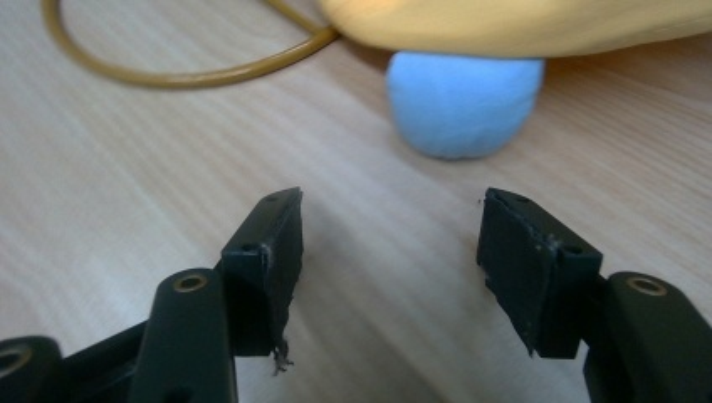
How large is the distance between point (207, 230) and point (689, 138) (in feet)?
0.552

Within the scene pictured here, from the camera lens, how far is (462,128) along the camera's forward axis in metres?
0.112

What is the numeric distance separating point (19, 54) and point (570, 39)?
0.691ft

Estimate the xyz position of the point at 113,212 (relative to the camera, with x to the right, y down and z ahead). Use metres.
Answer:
(-0.080, 0.004, 0.120)

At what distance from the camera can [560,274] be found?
0.066 meters

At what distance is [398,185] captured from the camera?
122mm

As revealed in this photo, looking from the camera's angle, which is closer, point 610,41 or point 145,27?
point 610,41

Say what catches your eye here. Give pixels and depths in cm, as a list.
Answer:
- cloth (519, 26): 9.9 cm
- blue ball (464, 101): 10.8 cm

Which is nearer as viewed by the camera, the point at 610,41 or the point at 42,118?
the point at 610,41

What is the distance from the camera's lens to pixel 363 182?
0.401 ft

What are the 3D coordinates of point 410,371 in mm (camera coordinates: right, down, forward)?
(15, 45, 96)

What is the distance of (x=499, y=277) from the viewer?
0.084 metres

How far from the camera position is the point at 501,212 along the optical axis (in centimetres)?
8.3

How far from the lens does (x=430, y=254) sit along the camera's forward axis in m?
0.111

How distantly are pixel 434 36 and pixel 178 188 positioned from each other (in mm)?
96

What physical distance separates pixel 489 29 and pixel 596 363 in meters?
0.086

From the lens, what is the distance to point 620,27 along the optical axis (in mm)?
95

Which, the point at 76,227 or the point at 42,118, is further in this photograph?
the point at 42,118
